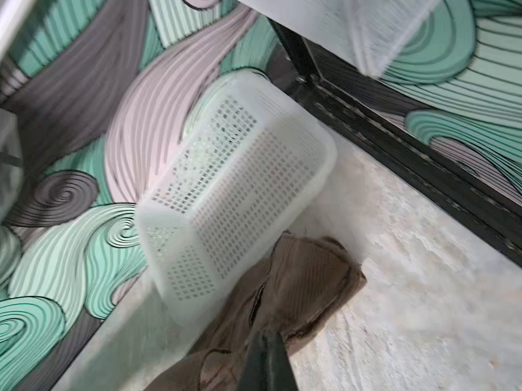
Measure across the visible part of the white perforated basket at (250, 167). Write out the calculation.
Real span ≈ 35.6 cm
Edges: (152, 274), (299, 105)
Apparent span = √((299 − 152)² + (274 − 105)²) = 224 px
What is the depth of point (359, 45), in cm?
13.4
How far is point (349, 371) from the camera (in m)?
0.358
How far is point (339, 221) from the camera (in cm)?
41.5
